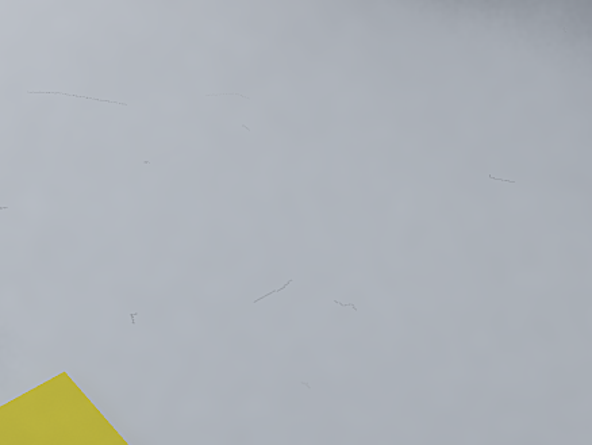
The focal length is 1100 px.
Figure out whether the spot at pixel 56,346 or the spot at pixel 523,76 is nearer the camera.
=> the spot at pixel 56,346
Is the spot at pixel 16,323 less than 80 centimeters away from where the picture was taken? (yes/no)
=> yes
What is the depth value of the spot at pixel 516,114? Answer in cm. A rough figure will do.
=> about 51 centimeters
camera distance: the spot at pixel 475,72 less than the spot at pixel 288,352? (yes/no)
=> no
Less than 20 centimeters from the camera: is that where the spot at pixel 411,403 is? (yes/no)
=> no
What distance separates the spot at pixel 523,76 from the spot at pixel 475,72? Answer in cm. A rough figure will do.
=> about 2 centimeters
